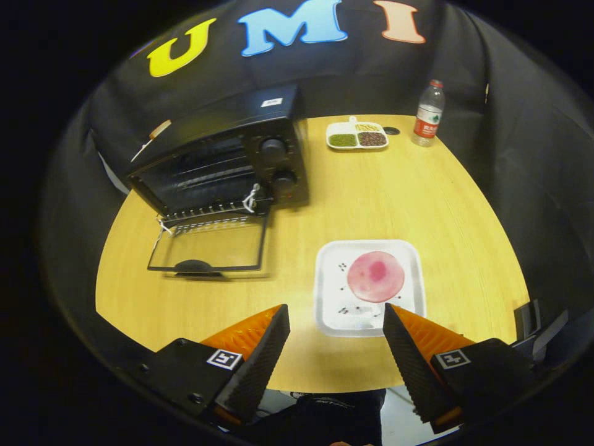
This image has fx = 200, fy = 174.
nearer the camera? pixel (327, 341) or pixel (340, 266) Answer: pixel (327, 341)
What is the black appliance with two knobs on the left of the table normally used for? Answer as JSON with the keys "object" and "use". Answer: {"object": "toaster oven", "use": "toasting, baking or heating food"}
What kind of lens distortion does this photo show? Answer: Wide-angle fisheye distortion
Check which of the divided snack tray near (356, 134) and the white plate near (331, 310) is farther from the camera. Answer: divided snack tray
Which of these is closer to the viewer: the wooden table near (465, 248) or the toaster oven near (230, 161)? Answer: wooden table
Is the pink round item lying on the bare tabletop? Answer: No, it's on a white tray.
